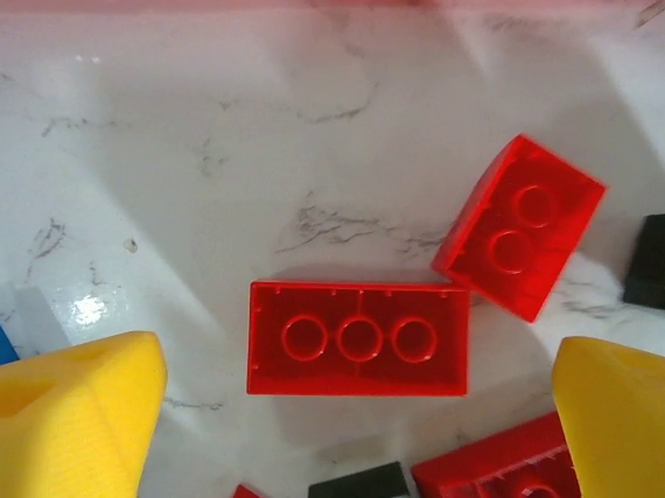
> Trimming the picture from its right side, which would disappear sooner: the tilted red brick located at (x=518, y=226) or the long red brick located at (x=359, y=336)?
The tilted red brick
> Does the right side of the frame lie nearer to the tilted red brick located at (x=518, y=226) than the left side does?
Yes
